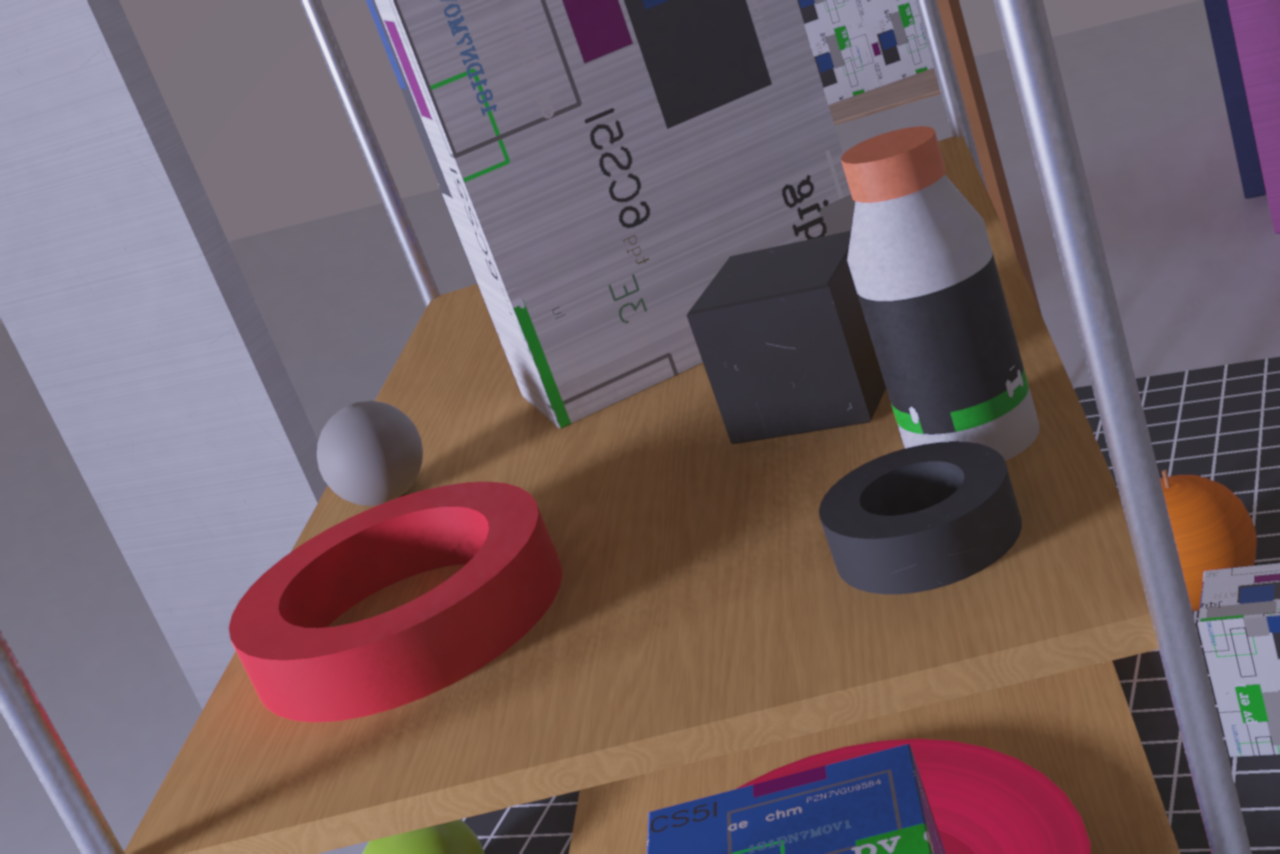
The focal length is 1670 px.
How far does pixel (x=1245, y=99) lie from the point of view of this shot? approx. 3144mm
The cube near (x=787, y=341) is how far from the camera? approx. 591mm
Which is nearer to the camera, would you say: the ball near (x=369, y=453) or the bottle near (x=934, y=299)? the bottle
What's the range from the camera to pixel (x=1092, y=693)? approx. 886mm
